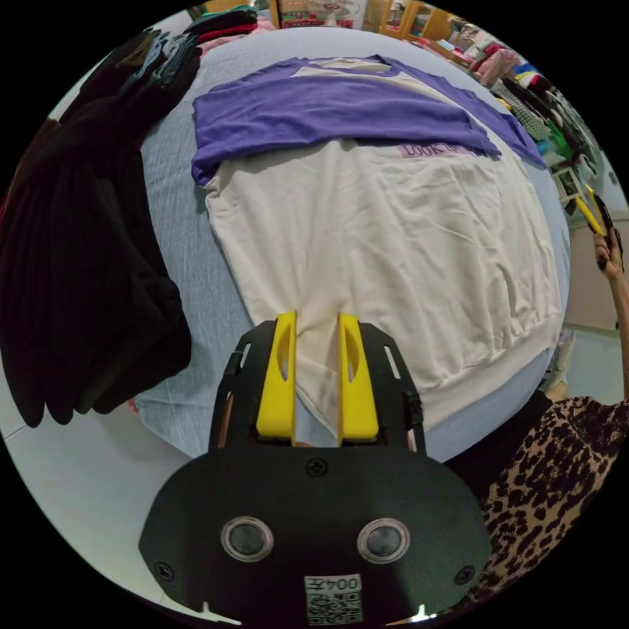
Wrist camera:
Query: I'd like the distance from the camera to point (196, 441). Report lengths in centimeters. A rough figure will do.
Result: It's roughly 20 centimeters from the lens.
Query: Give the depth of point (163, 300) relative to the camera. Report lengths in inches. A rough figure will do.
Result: Looks like 4 inches.
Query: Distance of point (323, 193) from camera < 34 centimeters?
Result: Yes.
